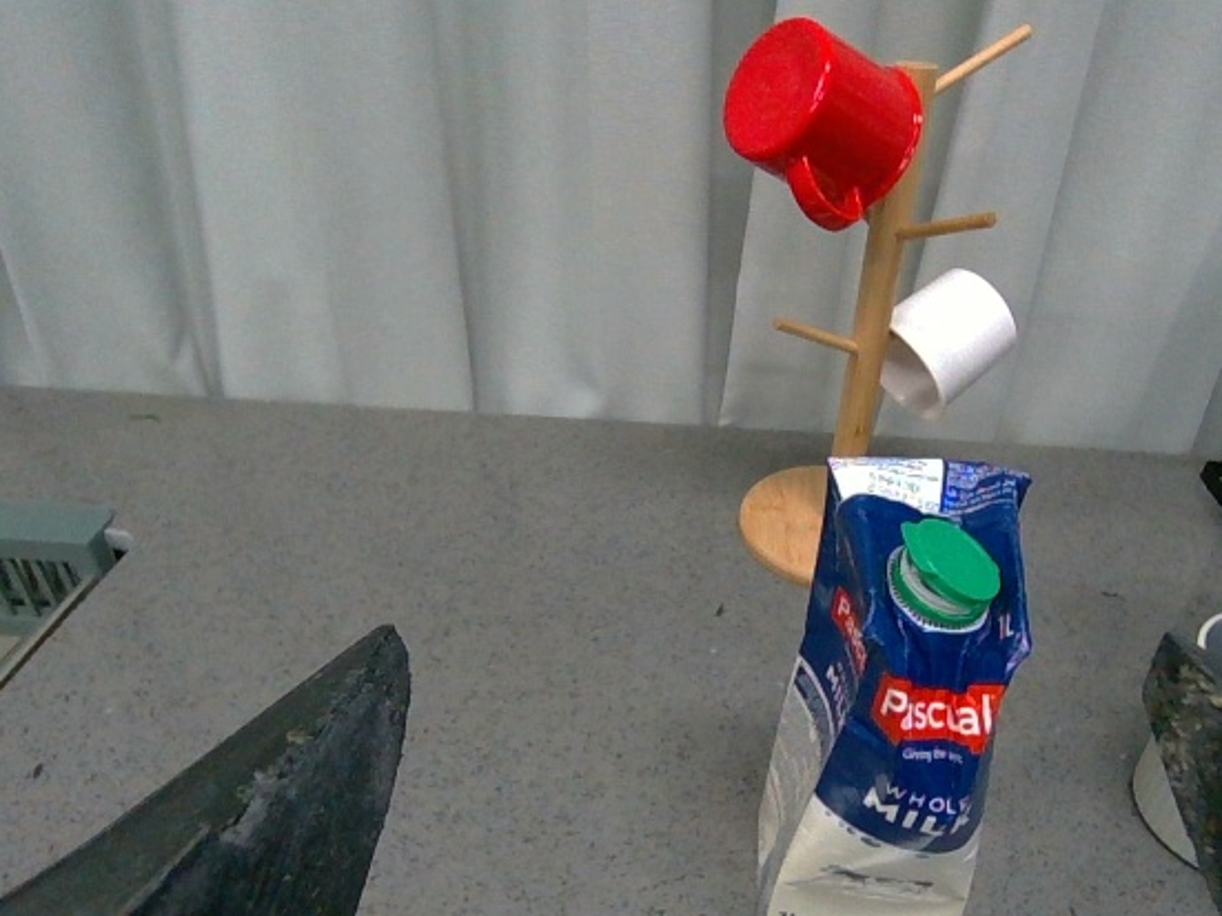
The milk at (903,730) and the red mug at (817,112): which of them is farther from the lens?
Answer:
red mug
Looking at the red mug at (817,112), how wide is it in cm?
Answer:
6.7
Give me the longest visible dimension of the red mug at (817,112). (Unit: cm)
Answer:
9.4
